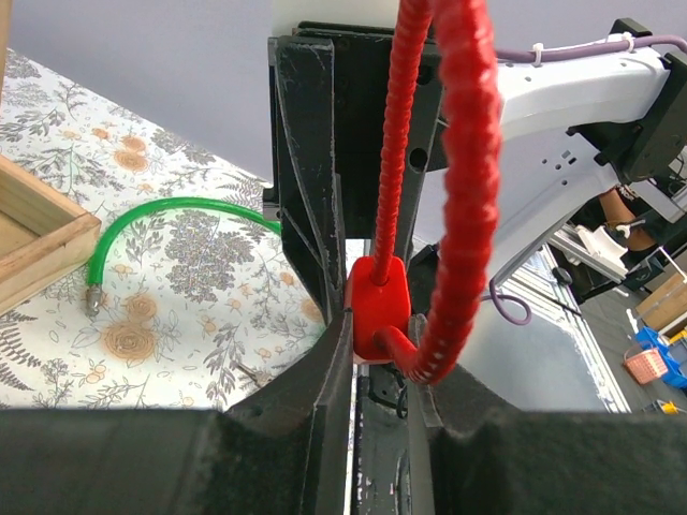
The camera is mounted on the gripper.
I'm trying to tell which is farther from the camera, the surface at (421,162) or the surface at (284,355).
the surface at (284,355)

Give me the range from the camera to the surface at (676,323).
143.8 inches

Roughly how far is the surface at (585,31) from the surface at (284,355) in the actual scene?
24.3 inches

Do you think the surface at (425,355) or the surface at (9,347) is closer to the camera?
the surface at (425,355)

